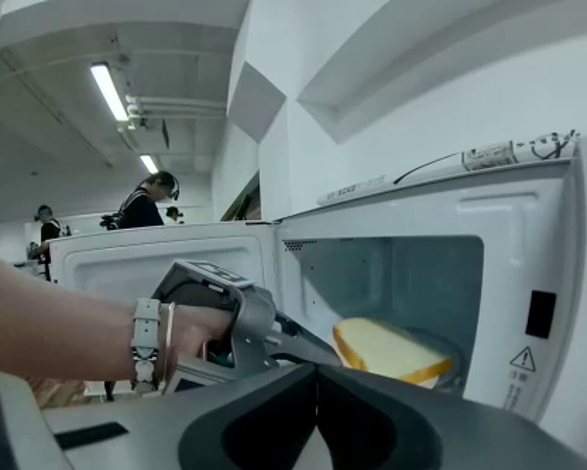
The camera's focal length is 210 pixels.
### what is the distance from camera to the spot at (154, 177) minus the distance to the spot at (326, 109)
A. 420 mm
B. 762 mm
B. 762 mm

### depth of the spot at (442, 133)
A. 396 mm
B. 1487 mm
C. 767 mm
A. 396 mm

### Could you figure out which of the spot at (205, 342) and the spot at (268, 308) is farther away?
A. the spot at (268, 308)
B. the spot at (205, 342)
A. the spot at (268, 308)

